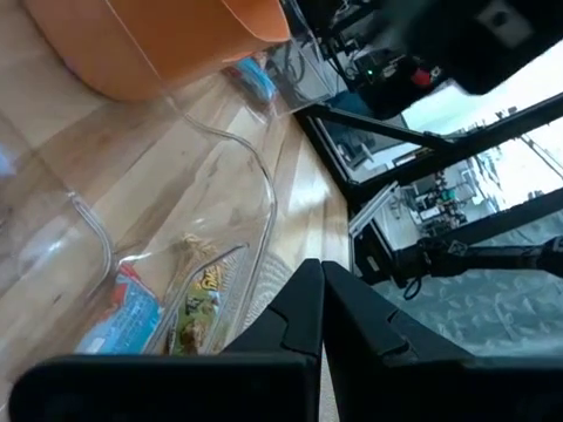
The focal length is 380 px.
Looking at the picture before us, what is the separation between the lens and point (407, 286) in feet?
2.935

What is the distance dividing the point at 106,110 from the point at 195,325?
160 millimetres

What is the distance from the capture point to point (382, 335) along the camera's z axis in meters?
0.063

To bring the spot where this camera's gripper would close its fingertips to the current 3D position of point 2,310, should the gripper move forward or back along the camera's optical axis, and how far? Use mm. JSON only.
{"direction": "forward", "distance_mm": 50}

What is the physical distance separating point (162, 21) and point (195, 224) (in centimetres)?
14.6

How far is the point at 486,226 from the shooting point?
2266 millimetres

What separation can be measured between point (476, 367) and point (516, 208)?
8.480 feet

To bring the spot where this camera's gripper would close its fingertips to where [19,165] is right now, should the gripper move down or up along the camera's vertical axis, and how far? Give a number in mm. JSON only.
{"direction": "up", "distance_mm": 43}

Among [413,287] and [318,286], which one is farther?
[413,287]

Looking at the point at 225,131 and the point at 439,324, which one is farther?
the point at 439,324

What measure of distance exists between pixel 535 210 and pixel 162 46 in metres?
2.505

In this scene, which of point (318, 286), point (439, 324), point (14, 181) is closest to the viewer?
point (318, 286)

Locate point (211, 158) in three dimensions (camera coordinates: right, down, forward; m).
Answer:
(-0.067, -0.050, 0.369)

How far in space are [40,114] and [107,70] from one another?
50mm

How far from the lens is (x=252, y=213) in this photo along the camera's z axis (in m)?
0.394

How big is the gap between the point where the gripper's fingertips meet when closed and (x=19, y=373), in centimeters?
13.7

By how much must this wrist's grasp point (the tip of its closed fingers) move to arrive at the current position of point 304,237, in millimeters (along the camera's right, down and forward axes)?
(17, 14, 387)

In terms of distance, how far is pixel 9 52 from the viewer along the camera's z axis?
0.719ft

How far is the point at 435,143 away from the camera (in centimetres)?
70.1

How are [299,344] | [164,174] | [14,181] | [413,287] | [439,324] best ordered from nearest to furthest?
1. [299,344]
2. [14,181]
3. [164,174]
4. [413,287]
5. [439,324]

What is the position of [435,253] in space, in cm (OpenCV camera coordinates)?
(34.5, 9.6, 83.6)

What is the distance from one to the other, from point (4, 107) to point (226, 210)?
0.611 feet

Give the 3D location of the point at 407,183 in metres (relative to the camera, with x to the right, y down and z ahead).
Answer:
(0.251, -0.054, 0.747)

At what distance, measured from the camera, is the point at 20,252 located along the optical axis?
0.178 meters

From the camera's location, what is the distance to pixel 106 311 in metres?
0.198

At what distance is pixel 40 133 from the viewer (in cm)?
21.4

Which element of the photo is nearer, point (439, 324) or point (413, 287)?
point (413, 287)
